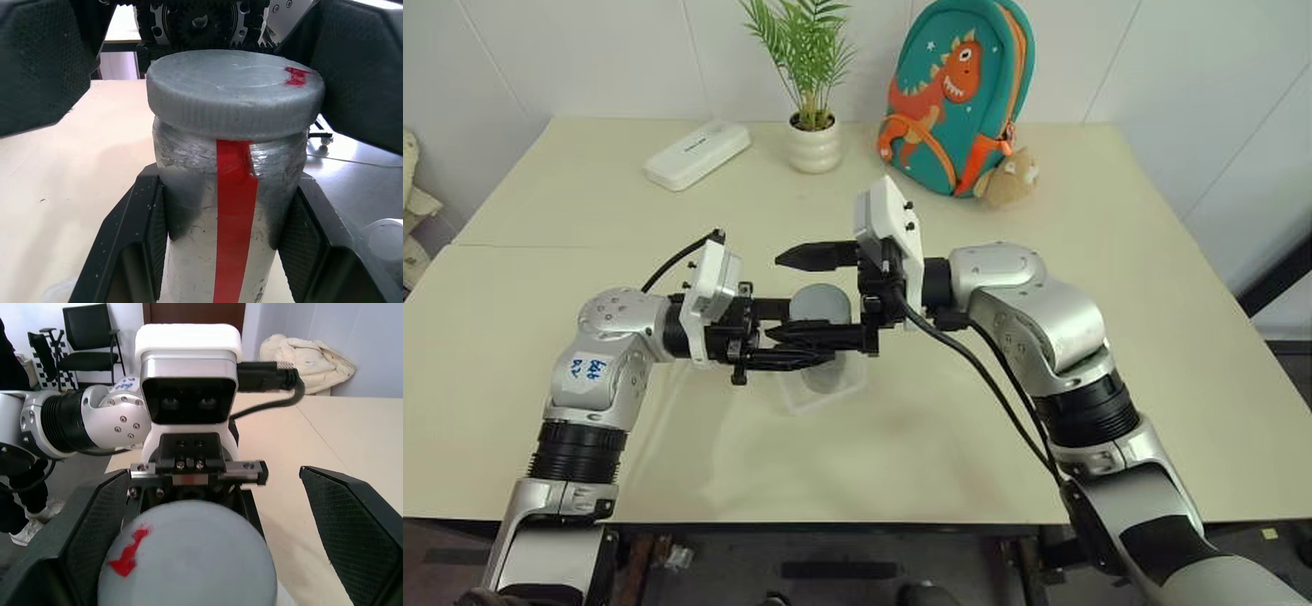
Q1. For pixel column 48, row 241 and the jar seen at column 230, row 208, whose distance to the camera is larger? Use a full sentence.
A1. Between pixel column 48, row 241 and the jar seen at column 230, row 208, the greater distance from the camera belongs to pixel column 48, row 241.

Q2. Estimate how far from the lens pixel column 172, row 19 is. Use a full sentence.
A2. As far as I can tell, pixel column 172, row 19 is 4.0 inches from the camera.

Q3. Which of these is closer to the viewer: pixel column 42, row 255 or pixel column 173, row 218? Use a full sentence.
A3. Weighing pixel column 42, row 255 against pixel column 173, row 218 for camera distance, the nearer is pixel column 173, row 218.

